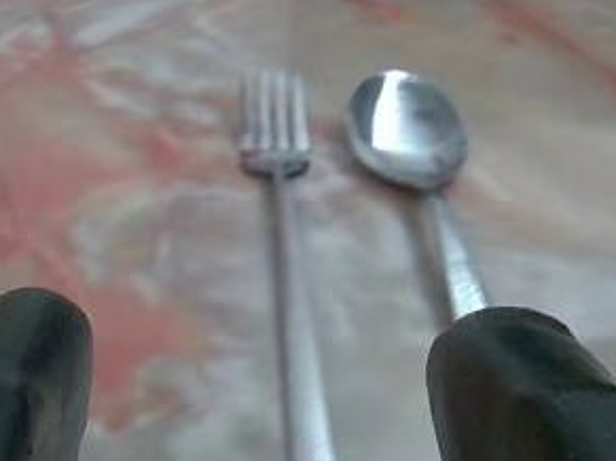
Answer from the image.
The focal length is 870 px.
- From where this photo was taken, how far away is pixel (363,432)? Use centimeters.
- 19.6 centimeters.
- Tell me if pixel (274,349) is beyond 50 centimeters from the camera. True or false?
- False.
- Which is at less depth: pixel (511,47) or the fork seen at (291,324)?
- The fork seen at (291,324).
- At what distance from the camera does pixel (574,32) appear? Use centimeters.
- 44.5 centimeters.
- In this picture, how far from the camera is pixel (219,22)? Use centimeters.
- 41.8 centimeters.
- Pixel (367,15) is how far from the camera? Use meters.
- 0.440 meters.
